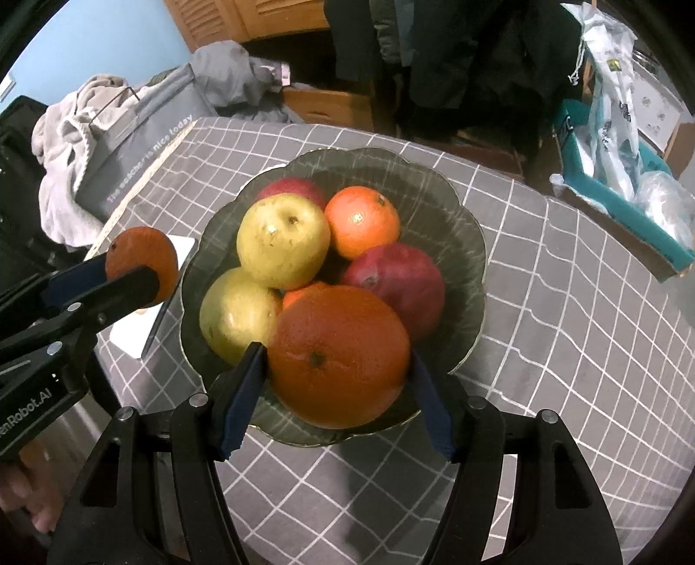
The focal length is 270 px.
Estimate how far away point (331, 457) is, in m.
0.166
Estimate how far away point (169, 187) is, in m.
0.343
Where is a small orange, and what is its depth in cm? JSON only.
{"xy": [138, 246], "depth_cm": 10.7}
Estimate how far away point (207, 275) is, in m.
0.224
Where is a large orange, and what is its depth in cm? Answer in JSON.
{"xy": [339, 352], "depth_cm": 9.6}
